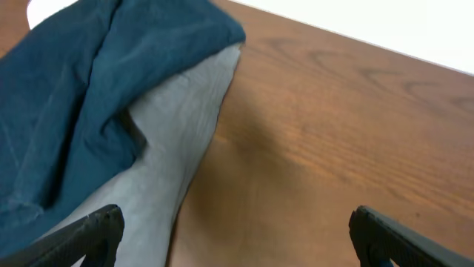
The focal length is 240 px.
* **gripper advance needed to reach the grey fabric at (x=175, y=112):** 230 millimeters
* **sideways offset of the grey fabric at (x=175, y=112) from fingertips:** 85 millimeters left
